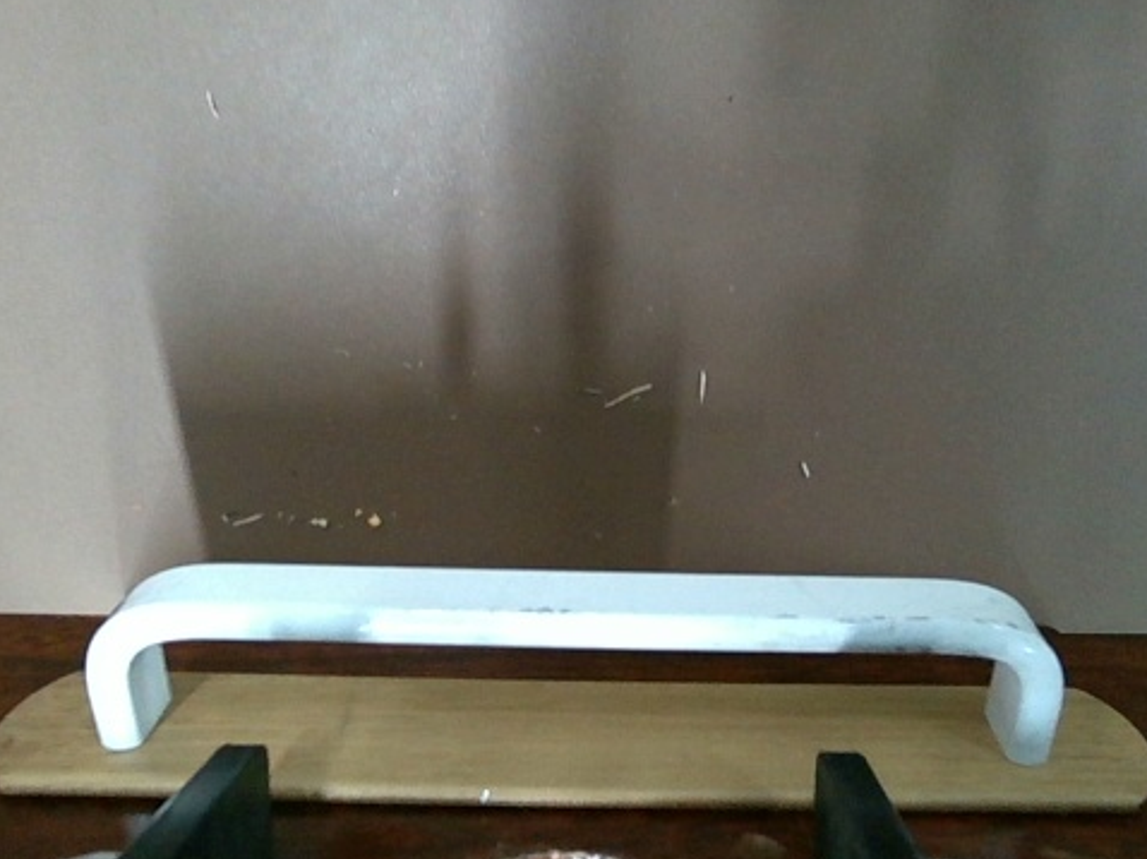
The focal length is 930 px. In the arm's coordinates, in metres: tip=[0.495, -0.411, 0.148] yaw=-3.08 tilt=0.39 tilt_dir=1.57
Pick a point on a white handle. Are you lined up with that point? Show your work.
White handle: at (197, 603)
Spot straight below the gripper: (544, 774)
Error right in the image ≈ -0.069 m
Error up in the image ≈ 0.018 m
Image right, in the arm's axes = (cos(yaw), sin(yaw)) = (cos(-3.08), sin(-3.08)) = (-0.998, -0.062)
Image up, in the arm's axes = (-sin(yaw), cos(yaw)) = (0.062, -0.998)
Move = error right × image right + error up × image up = -0.069 × (-0.998, -0.062) + 0.018 × (0.062, -0.998) = (0.070, -0.014) m
New position = tip + move = (0.495, -0.411) + (0.070, -0.014) = (0.565, -0.425) m
Distance to move = √(0.070² + (-0.014)²) = 0.071 m
Lined up (within 0.02 m)? 0.071 ≥ 0.02, so no
